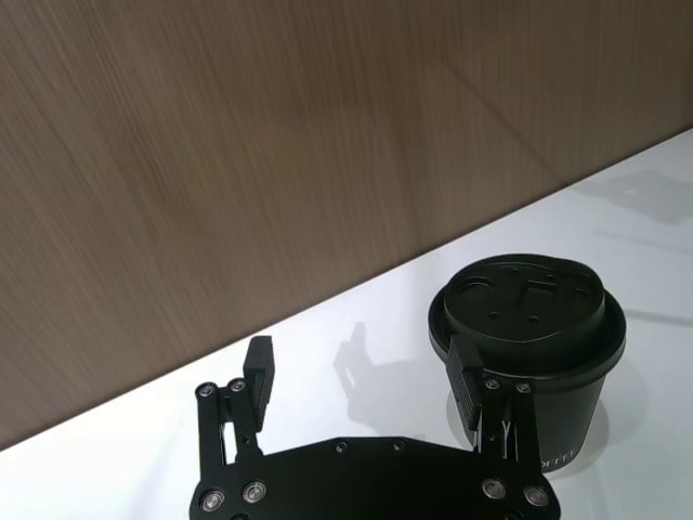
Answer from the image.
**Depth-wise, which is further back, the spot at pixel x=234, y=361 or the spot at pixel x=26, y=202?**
spot at pixel x=234, y=361

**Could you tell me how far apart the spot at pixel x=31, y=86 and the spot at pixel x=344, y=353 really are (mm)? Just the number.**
286

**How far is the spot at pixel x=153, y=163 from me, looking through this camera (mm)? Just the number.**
310

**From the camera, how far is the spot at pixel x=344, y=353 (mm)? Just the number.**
360

